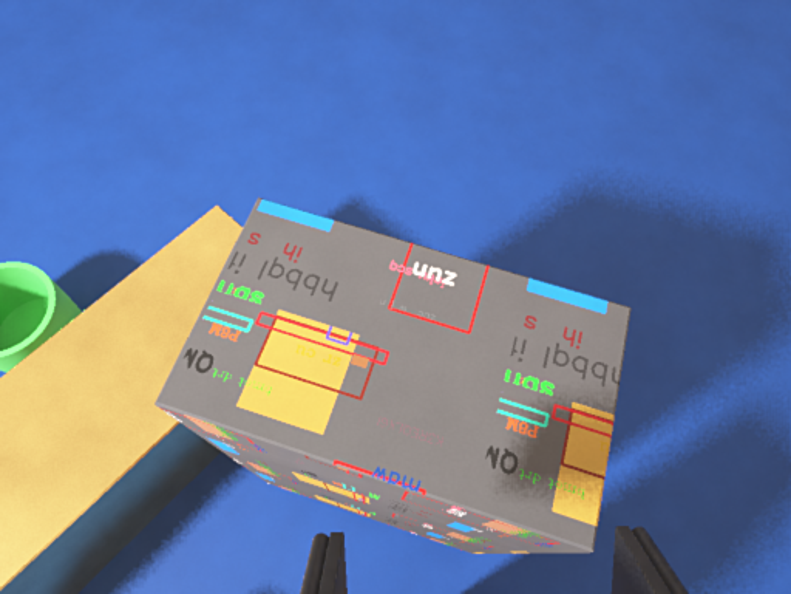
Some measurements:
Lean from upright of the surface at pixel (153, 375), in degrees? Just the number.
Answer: 90
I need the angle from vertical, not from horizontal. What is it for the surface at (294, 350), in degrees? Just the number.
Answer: 90
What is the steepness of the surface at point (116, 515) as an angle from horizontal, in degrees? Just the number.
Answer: 90
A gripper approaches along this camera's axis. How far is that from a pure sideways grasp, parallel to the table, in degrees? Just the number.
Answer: 66
